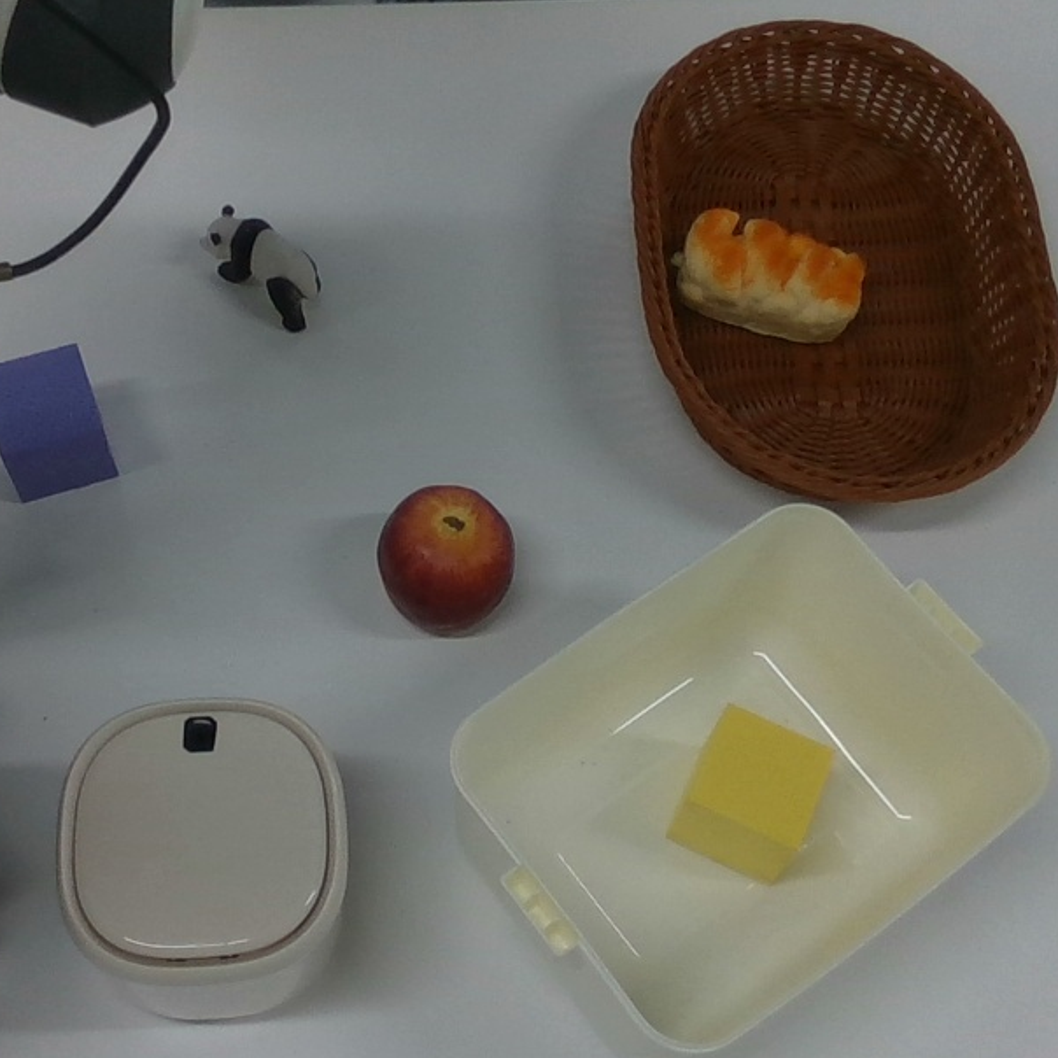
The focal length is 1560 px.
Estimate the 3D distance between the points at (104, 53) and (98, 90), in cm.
1.7
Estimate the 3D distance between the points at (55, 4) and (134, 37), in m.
0.030
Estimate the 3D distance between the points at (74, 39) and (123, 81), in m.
0.026
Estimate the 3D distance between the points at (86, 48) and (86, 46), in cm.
0.1
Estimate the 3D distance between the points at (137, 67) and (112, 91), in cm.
1.3
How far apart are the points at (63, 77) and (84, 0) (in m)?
0.031
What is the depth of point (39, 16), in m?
0.558
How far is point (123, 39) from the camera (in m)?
0.565
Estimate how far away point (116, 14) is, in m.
0.558
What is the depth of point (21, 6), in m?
0.557
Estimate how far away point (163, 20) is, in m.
0.571
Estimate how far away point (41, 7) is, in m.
0.556
